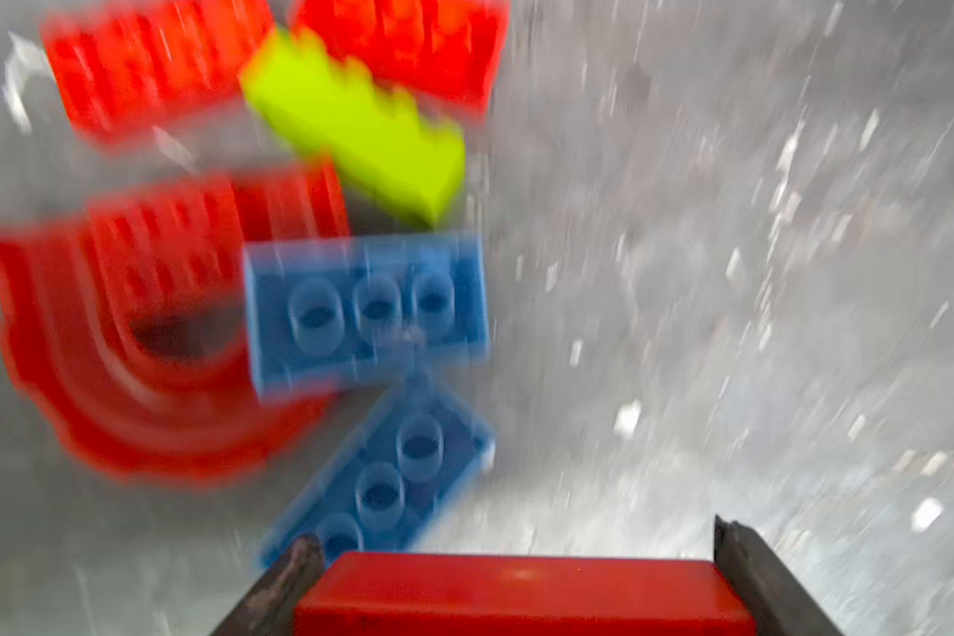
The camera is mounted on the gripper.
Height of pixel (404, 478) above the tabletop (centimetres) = 2
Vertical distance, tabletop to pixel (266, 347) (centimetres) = 4
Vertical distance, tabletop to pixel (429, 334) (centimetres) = 2
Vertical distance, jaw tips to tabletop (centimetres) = 9
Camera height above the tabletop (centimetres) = 19
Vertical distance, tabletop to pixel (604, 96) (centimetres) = 0
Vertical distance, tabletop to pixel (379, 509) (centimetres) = 2
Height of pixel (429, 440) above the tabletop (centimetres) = 2
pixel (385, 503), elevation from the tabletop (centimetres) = 2
